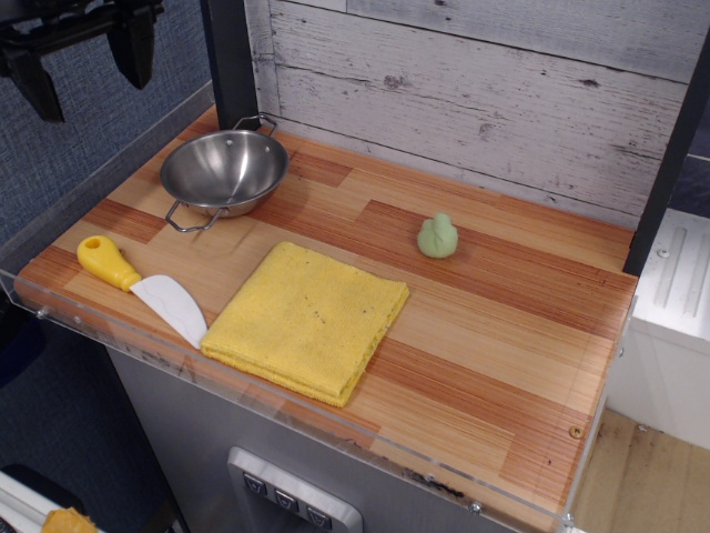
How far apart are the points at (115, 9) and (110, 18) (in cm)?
0.7
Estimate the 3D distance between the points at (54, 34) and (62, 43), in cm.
0.7
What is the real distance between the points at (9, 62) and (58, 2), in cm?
3.9
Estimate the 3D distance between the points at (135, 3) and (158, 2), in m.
0.016
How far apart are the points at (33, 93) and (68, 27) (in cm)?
3.9
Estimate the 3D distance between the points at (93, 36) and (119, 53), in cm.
3.3
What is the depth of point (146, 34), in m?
0.376
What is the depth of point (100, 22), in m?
0.362
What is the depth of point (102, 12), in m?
0.364
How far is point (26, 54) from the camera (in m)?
0.336
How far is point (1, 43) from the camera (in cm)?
33.4
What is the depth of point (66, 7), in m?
0.335
